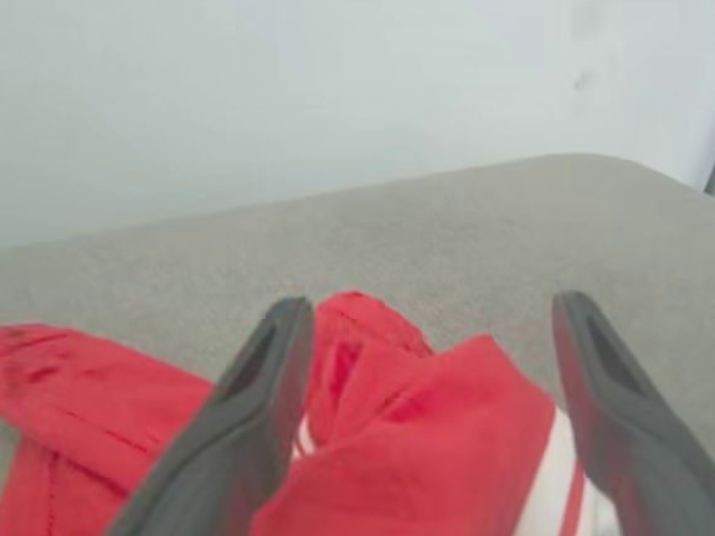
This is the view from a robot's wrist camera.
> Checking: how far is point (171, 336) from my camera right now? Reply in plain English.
Point (171, 336) has a depth from the camera of 312 mm.
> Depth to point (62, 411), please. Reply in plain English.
The picture puts point (62, 411) at a depth of 241 mm.
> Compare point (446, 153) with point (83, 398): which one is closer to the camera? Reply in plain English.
Comparing how far point (446, 153) and point (83, 398) are from the camera, the nearer is point (83, 398).
